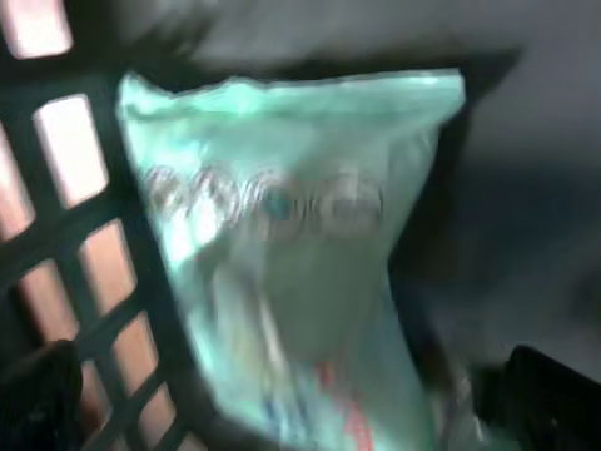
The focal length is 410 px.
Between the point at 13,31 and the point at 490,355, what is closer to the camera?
the point at 13,31

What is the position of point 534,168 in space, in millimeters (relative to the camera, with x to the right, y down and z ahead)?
(55, -13, 95)

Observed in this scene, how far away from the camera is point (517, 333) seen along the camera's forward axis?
117 mm

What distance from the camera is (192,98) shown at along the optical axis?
90mm

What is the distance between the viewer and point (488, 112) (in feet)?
0.301

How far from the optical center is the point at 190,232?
0.097 m

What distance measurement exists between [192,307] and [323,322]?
4.4 centimetres

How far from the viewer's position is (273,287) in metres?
0.090

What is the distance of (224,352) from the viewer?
0.115 metres

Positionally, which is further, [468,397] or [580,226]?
[468,397]

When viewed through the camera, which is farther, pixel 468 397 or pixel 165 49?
pixel 468 397

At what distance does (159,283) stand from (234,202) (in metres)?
0.064

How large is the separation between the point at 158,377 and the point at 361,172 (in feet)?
0.374

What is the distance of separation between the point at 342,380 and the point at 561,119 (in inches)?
2.99

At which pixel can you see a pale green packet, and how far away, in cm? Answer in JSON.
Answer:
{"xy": [287, 226], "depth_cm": 8.3}

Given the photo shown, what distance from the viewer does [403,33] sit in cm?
8.9

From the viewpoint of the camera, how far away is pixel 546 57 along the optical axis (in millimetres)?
83

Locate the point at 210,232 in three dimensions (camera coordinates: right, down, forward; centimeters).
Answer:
(-2.1, 0.2, 9.3)
